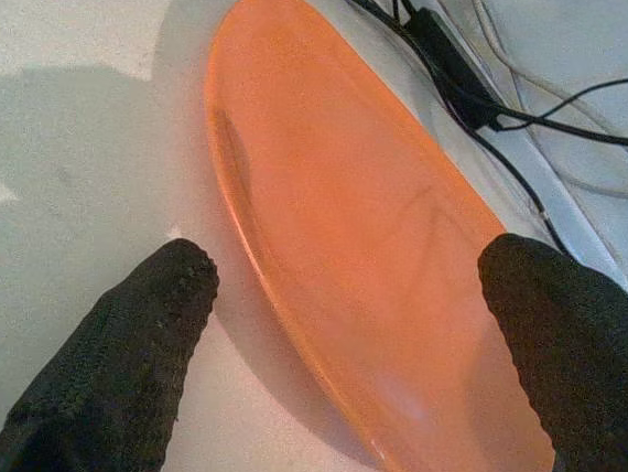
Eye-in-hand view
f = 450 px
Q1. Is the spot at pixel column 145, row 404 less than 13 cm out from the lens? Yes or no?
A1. Yes

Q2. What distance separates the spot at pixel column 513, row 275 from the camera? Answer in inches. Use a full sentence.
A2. Seen from the camera, the spot at pixel column 513, row 275 lies at a depth of 3.5 in.

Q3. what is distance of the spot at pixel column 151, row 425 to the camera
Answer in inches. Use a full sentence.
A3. In this image, the depth of the spot at pixel column 151, row 425 is roughly 2.6 in.

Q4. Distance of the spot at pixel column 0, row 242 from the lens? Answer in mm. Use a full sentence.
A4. The spot at pixel column 0, row 242 has a depth from the camera of 85 mm.

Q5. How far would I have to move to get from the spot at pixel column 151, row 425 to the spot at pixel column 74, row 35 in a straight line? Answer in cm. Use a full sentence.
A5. Between the spot at pixel column 151, row 425 and the spot at pixel column 74, row 35, the distance is 10.8 cm.

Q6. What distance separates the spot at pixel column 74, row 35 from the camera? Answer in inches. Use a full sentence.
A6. The spot at pixel column 74, row 35 lies at roughly 4.8 in from the camera.

